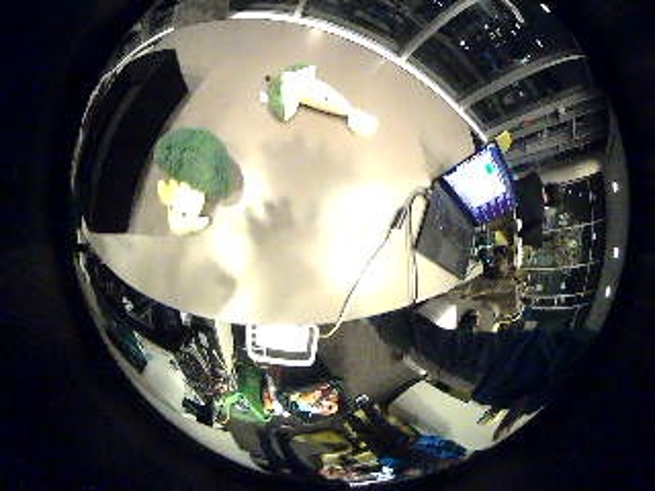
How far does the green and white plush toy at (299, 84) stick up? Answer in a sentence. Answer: I'd say 5.9 centimeters.
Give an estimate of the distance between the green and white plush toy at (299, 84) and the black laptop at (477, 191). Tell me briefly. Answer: Close to 62.8 centimeters.
